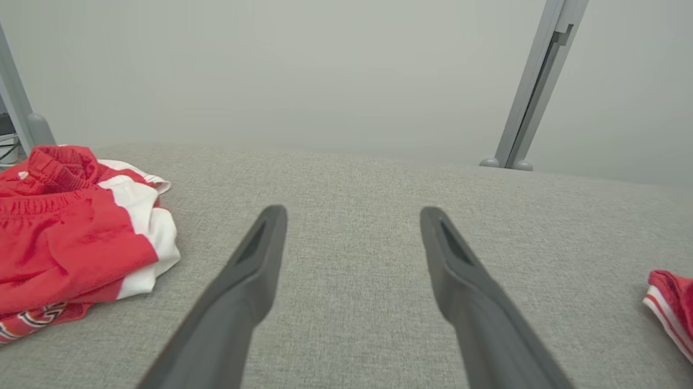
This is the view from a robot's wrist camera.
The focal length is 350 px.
The range from the camera to the point at (500,310) is 6.8 centimeters.
The point at (582,236) lies at roughly 29.7 centimeters from the camera.
Of the two, the point at (339,304) and the point at (351,174), the one nearest the camera is the point at (339,304).
